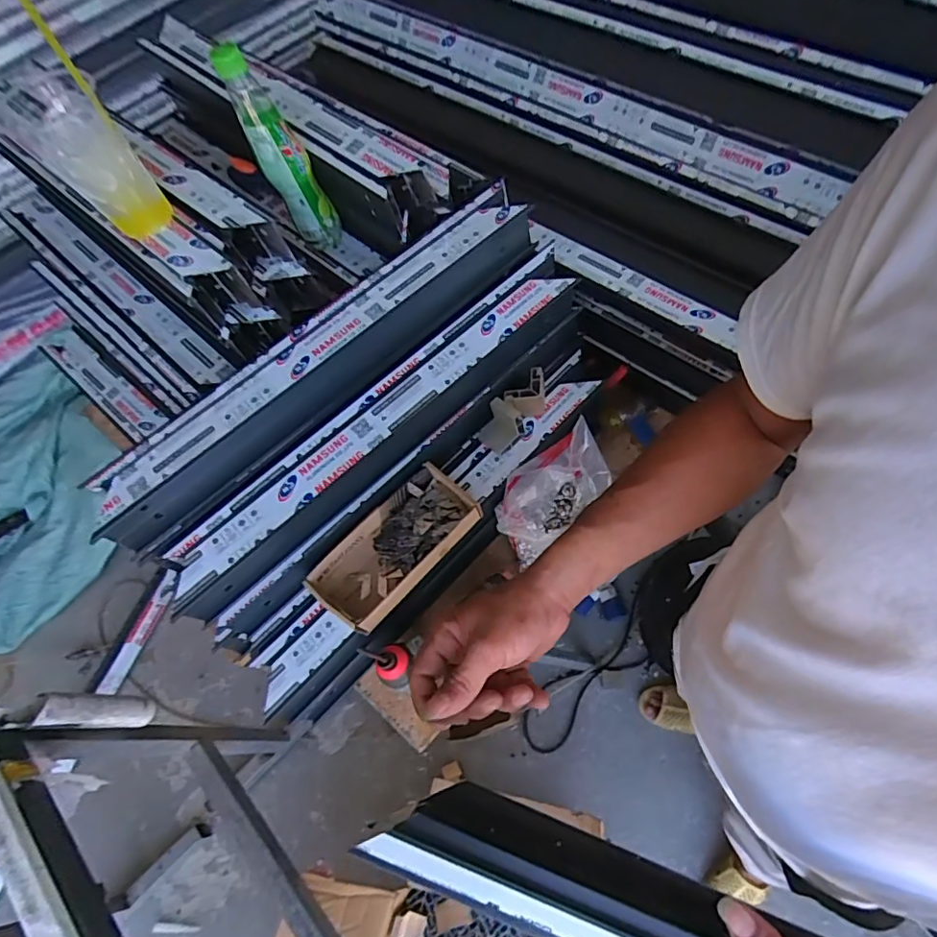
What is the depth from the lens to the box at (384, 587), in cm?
64.7
